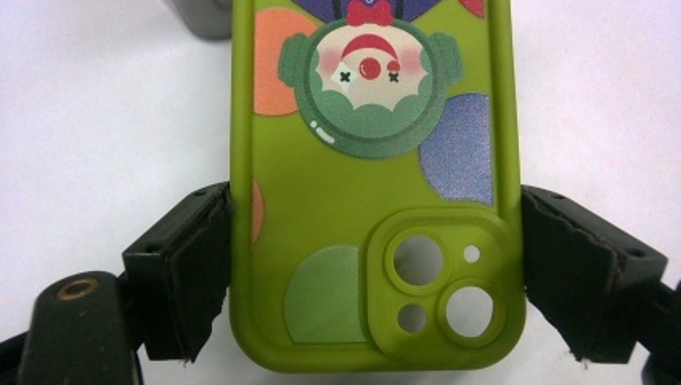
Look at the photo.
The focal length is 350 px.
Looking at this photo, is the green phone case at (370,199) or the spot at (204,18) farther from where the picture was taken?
spot at (204,18)
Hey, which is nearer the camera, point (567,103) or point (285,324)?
point (285,324)
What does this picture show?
A green phone case with an upside-down cartoon clown on it sits between two black gripper fingers above a white surface.
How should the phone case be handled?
Hold it gently by its side edges so that it doesn't bend or get scratched.
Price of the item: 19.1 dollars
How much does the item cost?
19.1 dollars
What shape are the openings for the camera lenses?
Round
